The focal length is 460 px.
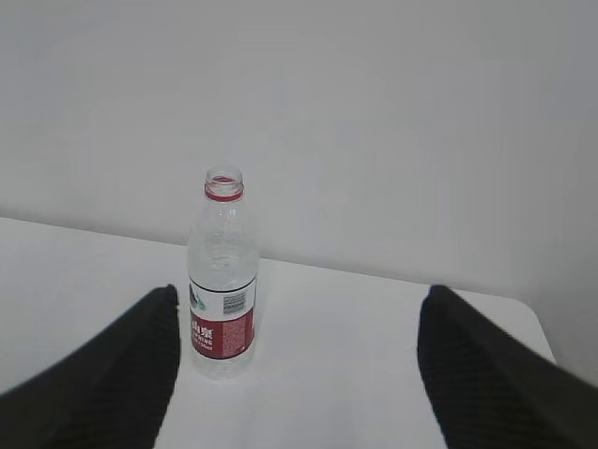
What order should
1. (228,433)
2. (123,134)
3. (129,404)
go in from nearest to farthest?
(129,404)
(228,433)
(123,134)

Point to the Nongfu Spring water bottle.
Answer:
(221, 280)

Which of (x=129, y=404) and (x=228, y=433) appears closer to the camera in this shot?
(x=129, y=404)

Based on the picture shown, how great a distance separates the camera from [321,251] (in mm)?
636

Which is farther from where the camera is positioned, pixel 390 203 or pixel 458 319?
pixel 390 203

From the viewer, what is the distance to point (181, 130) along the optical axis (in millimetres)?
562

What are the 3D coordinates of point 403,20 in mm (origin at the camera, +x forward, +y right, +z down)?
(457, 101, -186)

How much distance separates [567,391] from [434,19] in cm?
44.5

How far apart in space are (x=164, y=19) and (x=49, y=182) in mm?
300

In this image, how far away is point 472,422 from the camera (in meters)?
0.088

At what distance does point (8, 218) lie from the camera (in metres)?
0.649

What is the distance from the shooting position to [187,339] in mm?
503

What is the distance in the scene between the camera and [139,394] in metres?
0.090

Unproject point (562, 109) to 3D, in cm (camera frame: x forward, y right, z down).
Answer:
(48.4, 27.3, -10.2)

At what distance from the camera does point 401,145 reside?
1.746 feet

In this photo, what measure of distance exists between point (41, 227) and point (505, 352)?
0.683 meters

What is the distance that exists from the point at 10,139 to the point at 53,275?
0.632ft

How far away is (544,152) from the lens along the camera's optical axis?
51.2 cm
